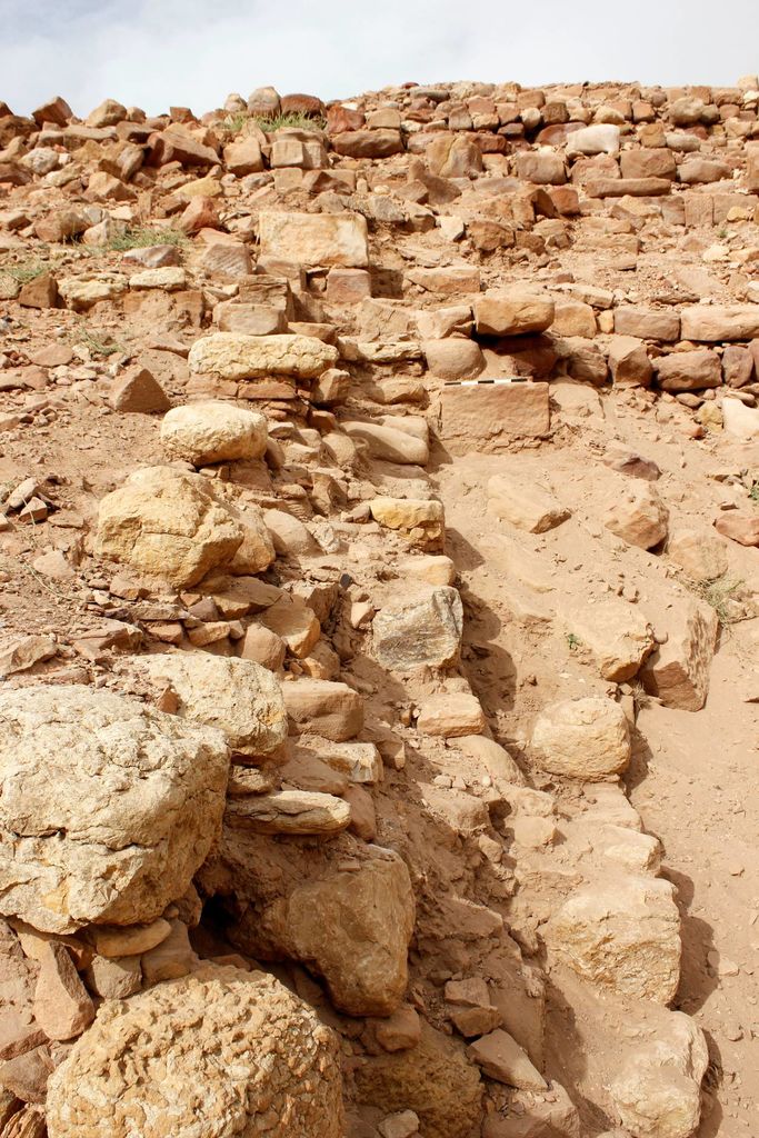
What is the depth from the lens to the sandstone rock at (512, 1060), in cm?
242.2
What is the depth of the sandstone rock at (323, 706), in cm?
321.5
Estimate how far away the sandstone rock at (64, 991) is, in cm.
177.3
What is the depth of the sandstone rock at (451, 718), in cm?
368.4
